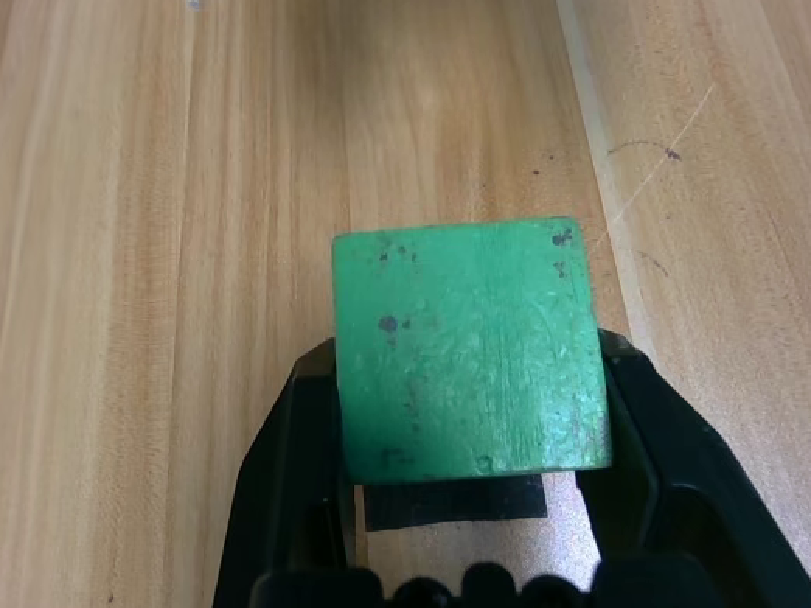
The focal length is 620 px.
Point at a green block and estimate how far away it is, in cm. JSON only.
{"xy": [468, 350], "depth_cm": 10.3}
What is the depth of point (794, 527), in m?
0.16
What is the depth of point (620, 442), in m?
0.09
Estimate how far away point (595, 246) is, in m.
0.19
